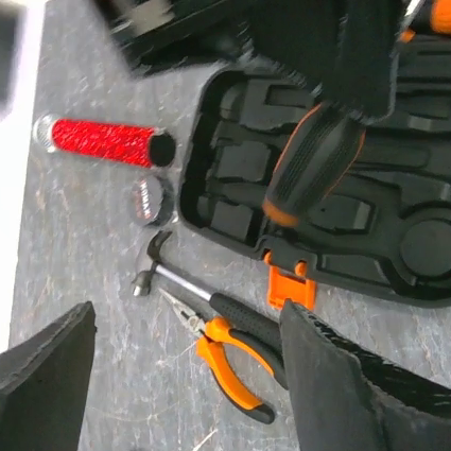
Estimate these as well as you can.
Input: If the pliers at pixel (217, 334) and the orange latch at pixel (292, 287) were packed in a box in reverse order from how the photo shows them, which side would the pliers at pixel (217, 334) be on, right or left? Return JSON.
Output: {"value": "right"}
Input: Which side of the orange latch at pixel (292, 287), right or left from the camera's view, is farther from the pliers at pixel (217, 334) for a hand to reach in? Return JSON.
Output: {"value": "right"}
